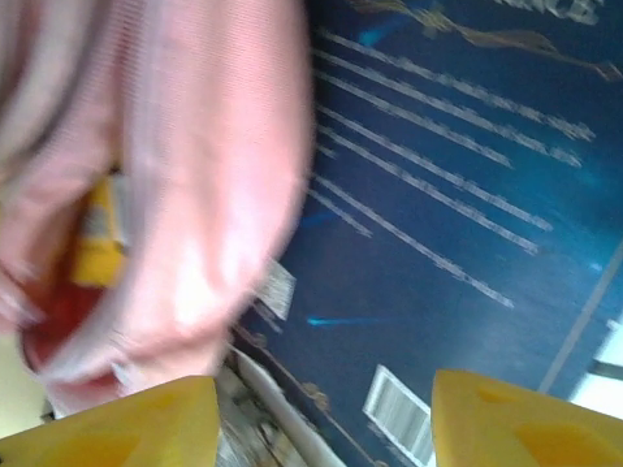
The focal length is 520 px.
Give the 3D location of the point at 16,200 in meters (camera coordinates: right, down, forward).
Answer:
(-0.101, -0.011, 0.174)

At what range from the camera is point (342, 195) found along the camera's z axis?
174 mm

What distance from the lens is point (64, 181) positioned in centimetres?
17.4

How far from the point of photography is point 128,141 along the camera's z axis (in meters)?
0.16

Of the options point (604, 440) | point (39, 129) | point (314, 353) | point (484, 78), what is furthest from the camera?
point (314, 353)

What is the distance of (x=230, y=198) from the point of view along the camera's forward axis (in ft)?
0.53

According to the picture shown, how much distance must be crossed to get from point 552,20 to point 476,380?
0.274ft

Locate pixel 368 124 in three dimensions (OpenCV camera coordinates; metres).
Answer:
(0.018, -0.034, 0.160)

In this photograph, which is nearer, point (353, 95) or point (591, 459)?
point (591, 459)

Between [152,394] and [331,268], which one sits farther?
[331,268]

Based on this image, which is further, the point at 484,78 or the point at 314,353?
the point at 314,353

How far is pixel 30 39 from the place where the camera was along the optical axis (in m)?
0.15

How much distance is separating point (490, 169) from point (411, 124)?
2.8 centimetres

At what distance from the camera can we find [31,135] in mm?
161

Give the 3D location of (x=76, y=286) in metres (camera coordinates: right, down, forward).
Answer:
(-0.109, 0.025, 0.239)

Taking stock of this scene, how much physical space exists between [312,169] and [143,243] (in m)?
0.06

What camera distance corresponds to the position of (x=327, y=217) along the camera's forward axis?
7.14 inches

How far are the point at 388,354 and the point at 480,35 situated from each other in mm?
102

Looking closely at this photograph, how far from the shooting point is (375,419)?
0.18 meters

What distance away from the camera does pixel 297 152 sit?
16.4cm

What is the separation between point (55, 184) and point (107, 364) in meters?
0.07

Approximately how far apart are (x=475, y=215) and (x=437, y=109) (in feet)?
0.10

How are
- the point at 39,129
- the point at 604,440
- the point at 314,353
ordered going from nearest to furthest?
the point at 604,440
the point at 39,129
the point at 314,353
